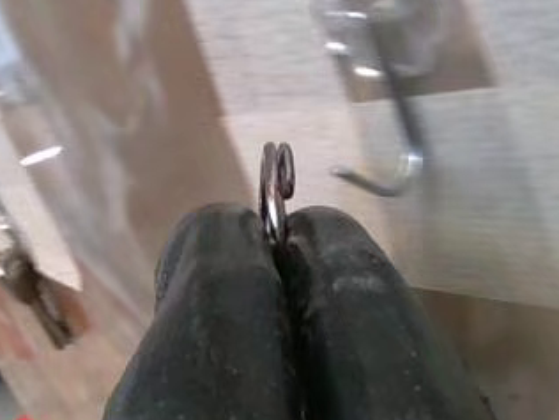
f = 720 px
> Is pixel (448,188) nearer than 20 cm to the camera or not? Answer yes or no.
yes
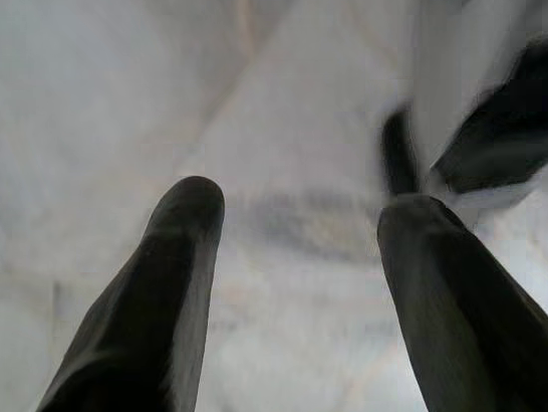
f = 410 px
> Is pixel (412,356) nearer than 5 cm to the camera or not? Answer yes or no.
no
